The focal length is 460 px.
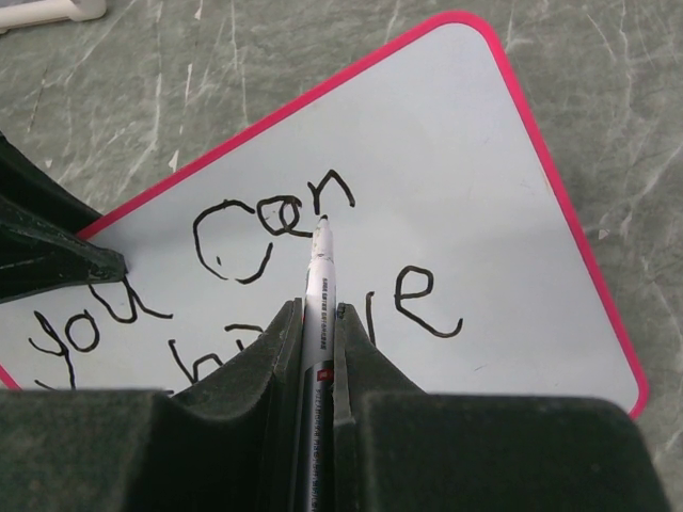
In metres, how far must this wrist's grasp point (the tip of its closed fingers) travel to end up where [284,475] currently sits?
0.062

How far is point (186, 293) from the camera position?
10.88 inches

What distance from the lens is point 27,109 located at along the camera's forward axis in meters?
0.584

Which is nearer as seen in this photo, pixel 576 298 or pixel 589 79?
pixel 576 298

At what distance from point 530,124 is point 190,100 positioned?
391mm

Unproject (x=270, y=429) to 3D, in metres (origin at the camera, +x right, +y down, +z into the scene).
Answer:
(-0.012, 0.030, 0.080)

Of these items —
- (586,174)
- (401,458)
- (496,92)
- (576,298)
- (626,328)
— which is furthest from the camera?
(586,174)

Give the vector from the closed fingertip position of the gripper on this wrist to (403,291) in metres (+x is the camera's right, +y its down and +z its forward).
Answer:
(0.043, 0.003, 0.125)

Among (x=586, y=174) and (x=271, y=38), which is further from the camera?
(x=271, y=38)

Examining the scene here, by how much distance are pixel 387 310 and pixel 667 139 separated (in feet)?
0.920

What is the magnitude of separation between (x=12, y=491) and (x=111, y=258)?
9.90 inches

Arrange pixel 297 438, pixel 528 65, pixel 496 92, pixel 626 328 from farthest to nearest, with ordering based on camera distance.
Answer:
1. pixel 528 65
2. pixel 626 328
3. pixel 496 92
4. pixel 297 438

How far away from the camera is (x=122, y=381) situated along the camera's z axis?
29.1cm

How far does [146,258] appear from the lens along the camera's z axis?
27.1 cm

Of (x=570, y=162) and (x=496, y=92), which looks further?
(x=570, y=162)

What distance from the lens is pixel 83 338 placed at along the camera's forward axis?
0.932ft

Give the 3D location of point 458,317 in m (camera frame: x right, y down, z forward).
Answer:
(0.070, 0.037, 0.277)

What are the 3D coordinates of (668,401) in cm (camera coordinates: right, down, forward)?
(22.7, 10.1, 32.0)

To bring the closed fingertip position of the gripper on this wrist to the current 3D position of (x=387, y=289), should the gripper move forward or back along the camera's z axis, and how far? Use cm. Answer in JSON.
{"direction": "forward", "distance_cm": 12.5}

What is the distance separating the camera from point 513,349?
0.921 ft

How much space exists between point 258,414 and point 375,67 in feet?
0.712

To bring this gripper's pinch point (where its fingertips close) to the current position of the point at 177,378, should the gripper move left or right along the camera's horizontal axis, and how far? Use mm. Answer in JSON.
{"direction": "left", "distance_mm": 96}

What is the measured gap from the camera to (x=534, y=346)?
280 mm

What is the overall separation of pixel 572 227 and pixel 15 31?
0.757 m

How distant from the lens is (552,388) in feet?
0.936

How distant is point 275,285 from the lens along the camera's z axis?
27.4 centimetres
